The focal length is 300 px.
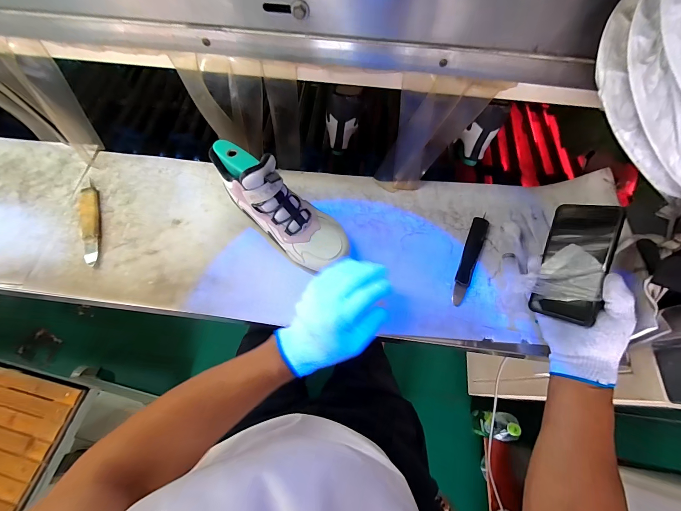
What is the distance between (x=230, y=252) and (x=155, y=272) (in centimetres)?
12.8

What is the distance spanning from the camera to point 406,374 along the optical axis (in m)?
1.115

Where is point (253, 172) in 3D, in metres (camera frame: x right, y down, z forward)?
(-0.121, -0.116, 0.417)

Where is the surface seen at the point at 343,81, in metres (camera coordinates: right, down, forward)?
(0.004, -0.245, 0.418)

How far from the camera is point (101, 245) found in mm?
526

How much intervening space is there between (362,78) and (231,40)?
0.177 meters

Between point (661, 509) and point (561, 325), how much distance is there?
0.350 m

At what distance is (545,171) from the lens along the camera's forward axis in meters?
0.692

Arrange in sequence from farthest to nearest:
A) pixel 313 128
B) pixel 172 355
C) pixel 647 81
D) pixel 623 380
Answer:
pixel 172 355 > pixel 313 128 > pixel 623 380 > pixel 647 81

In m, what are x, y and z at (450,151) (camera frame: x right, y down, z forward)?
(0.250, -0.235, 0.675)

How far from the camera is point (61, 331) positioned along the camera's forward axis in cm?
122.3

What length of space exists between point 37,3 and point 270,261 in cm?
52.0

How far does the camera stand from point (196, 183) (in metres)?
0.579

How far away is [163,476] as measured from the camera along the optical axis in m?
0.323

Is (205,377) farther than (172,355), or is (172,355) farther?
(172,355)

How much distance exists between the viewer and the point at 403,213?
55.7 centimetres

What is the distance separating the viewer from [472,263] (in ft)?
1.666

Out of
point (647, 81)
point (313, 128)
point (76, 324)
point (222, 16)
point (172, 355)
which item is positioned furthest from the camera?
point (172, 355)

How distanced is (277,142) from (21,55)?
380 millimetres

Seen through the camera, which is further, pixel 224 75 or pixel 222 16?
pixel 224 75

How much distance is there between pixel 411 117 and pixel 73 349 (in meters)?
1.532

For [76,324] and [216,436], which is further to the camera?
[76,324]

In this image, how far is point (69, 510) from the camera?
0.856 feet
